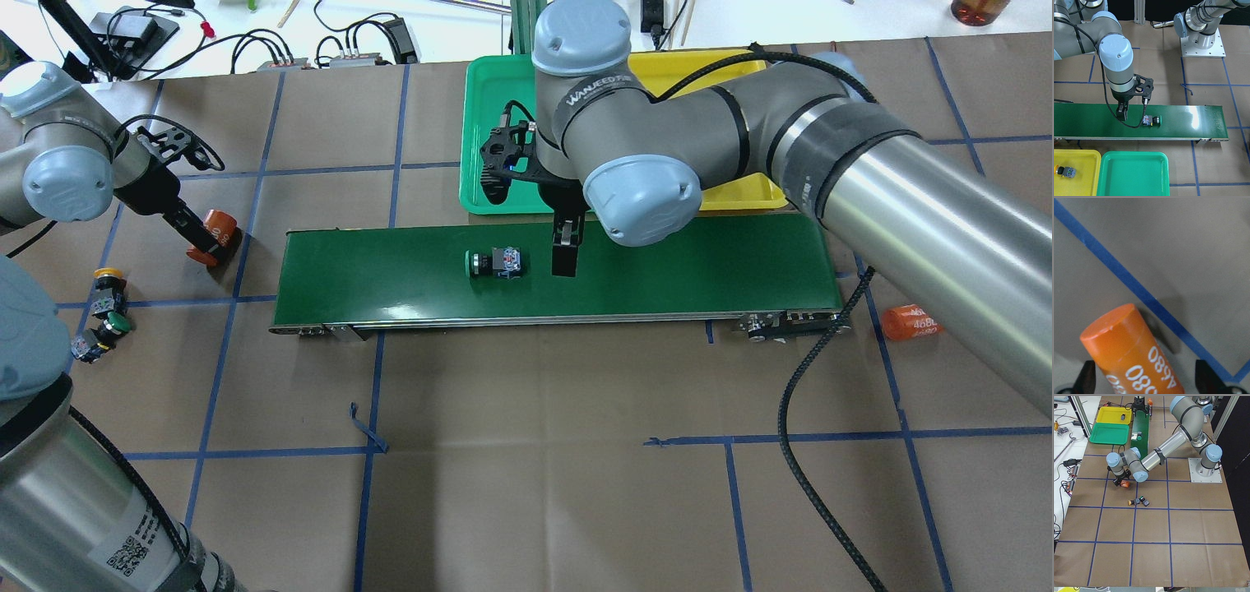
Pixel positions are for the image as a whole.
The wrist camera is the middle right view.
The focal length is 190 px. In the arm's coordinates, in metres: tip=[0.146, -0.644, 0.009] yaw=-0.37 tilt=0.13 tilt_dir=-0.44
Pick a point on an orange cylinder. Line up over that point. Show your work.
Orange cylinder: at (1130, 361)
Going straight down, the gripper lands at: (1146, 364)
Error right in the image ≈ -0.018 m
Error up in the image ≈ 0.021 m
Image right, in the arm's axes = (cos(yaw), sin(yaw)) = (cos(-0.37), sin(-0.37)) = (0.932, -0.362)
Image up, in the arm's axes = (-sin(yaw), cos(yaw)) = (0.362, 0.932)
Move = error right * image right + error up * image up = -0.018 * (0.932, -0.362) + 0.021 * (0.362, 0.932) = (-0.009, 0.026) m
Target = tip + move = (0.146, -0.644) + (-0.009, 0.026) = (0.137, -0.618) m
Distance to move = sqrt((-0.009)^2 + 0.026^2) = 0.028 m
Lined up before the move (within 0.02 m)? 0.028 >= 0.02, so no
